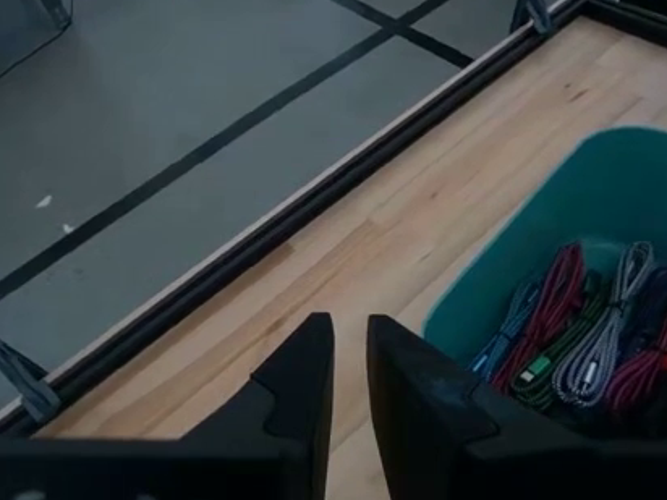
Query: I'd like the distance from the camera to the point at x=402, y=84. In feet, please.
Result: approximately 6.2ft
Query: Distance from camera to the point at x=41, y=31 minus distance to the point at x=659, y=136: what is it in feet?
Result: approximately 6.4ft
Query: What is the depth value of the point at x=426, y=16 in feet?
Result: approximately 6.9ft
Query: Give the range difference of the point at x=502, y=97 relative to the point at x=135, y=390. In feet, please.
Result: approximately 0.5ft
Query: How far back from the lens is the point at x=340, y=49 in feet?
Result: approximately 6.7ft
